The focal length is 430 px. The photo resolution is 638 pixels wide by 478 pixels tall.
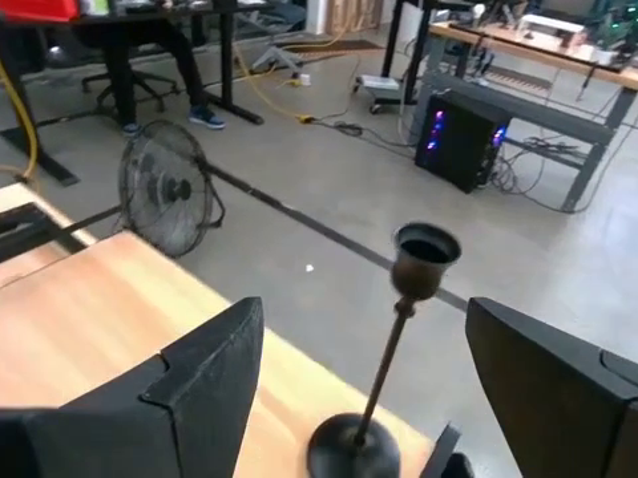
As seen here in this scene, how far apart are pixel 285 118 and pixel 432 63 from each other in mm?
1124

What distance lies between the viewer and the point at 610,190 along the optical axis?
115.73 inches

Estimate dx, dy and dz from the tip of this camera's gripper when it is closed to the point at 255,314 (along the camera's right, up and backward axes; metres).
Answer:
(-0.028, 0.002, 0.011)

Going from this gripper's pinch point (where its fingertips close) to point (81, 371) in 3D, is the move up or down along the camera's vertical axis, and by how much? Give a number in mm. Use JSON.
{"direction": "down", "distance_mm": 89}

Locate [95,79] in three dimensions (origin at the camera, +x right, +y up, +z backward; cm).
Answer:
(-166.6, 119.3, -323.8)

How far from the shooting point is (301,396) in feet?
1.167

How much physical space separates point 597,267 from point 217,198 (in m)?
2.008

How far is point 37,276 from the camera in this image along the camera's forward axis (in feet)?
1.406

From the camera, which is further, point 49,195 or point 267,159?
point 267,159

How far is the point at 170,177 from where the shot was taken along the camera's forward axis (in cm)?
175.6

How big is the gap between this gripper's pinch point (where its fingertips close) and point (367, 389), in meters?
1.492

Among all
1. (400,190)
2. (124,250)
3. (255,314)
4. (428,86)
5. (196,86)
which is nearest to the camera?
(255,314)

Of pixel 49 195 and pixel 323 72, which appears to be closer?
pixel 49 195

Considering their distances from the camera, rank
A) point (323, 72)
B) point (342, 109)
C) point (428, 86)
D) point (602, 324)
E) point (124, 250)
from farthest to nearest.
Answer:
1. point (323, 72)
2. point (342, 109)
3. point (428, 86)
4. point (602, 324)
5. point (124, 250)

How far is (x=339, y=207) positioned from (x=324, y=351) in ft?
3.193

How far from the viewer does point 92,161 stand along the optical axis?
2459 millimetres

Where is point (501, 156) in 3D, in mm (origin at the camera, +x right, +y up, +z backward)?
(1190, 540, -2759)

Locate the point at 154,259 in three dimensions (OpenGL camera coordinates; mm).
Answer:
(-174, -22, -464)

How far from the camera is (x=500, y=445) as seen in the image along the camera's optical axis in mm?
1396

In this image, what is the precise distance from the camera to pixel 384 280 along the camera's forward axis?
1953 millimetres

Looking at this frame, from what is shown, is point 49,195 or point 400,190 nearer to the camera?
point 49,195

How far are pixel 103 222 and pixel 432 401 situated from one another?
1646 millimetres

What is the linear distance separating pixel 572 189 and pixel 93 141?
9.652 ft

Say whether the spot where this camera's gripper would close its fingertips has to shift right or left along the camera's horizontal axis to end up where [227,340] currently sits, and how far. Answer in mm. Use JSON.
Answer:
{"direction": "left", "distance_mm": 31}

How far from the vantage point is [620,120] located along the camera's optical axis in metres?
2.326

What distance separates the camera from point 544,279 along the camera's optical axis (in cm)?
209.0
